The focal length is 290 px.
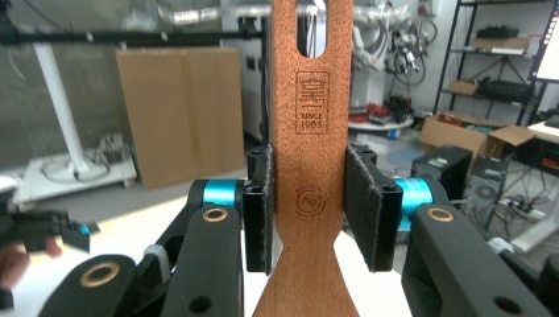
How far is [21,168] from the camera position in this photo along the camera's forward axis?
7.303 ft

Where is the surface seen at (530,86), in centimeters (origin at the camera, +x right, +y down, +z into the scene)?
(201.4, -57.2, 227.9)

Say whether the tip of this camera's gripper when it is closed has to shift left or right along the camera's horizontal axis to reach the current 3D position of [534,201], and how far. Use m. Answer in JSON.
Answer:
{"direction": "right", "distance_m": 1.592}

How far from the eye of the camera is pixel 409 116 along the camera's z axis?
10.111 feet

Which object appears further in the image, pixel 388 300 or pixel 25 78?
pixel 25 78

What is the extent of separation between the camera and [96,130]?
7.752ft

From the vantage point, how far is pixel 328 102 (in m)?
0.079

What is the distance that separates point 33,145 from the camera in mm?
2215

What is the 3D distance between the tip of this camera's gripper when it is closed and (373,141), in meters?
2.853

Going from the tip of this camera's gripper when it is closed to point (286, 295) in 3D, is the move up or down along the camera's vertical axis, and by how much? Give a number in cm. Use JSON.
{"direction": "down", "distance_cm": 3.8}

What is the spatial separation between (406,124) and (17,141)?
11.079ft

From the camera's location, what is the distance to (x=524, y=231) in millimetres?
1433

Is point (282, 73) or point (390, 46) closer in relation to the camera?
point (282, 73)

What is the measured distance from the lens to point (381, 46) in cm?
271.3

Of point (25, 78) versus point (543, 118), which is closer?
point (25, 78)

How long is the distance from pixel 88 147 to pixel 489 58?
3678mm

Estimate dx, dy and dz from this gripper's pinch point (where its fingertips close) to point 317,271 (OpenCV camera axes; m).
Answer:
(0.003, 0.029, -0.021)

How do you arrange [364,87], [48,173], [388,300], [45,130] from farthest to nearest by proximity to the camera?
[364,87] → [45,130] → [48,173] → [388,300]

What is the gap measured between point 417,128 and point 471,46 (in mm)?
889

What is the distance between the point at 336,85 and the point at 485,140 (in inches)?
98.39

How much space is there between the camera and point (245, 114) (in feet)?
8.574

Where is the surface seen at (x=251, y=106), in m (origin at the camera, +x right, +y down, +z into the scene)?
(-0.244, -0.450, 2.502)

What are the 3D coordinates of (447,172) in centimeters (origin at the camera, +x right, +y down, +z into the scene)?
(88.3, 7.5, 149.5)

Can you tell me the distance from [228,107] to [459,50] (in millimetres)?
2212

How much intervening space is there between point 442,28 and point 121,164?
3.200m

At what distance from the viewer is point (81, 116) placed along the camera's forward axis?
7.464 ft

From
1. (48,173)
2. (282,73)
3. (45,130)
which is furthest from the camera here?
(45,130)
